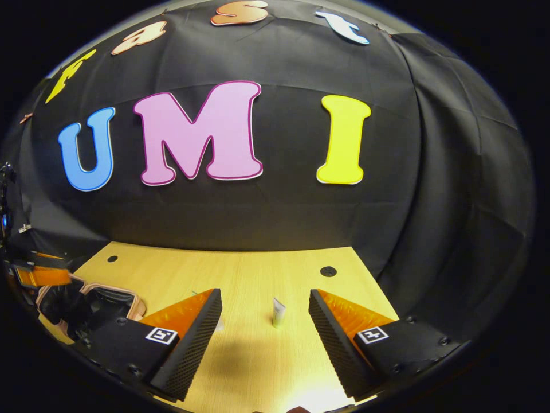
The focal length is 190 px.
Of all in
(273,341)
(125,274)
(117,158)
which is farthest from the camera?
(125,274)

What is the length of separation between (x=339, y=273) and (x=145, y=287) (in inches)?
24.90

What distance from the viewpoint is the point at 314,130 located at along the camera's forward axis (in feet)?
1.465

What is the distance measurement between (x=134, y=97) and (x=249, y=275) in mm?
719

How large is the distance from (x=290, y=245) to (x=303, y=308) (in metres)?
0.268

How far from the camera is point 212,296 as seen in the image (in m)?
0.121

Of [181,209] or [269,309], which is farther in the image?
[181,209]

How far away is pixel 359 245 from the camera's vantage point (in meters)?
0.656

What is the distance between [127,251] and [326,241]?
2.703ft

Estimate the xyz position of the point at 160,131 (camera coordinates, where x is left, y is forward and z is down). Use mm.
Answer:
(299, 379, -233)

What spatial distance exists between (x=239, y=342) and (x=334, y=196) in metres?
0.523

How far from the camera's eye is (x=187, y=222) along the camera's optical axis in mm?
538

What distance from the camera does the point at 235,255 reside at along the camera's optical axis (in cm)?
61.7

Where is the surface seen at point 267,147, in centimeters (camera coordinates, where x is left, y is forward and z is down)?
(1.8, 45.3, -17.5)

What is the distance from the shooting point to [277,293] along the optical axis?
457 millimetres

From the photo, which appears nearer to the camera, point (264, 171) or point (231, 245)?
point (264, 171)

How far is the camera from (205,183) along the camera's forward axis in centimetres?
47.6

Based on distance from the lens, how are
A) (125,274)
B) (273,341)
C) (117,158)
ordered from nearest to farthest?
(273,341) < (117,158) < (125,274)

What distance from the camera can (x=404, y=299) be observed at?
1.754 feet

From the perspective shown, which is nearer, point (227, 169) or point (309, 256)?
point (227, 169)

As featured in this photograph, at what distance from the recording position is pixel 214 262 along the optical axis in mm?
577

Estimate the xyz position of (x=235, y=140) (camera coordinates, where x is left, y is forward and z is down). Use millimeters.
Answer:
(98, 429, -191)

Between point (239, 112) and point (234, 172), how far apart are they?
18.5cm
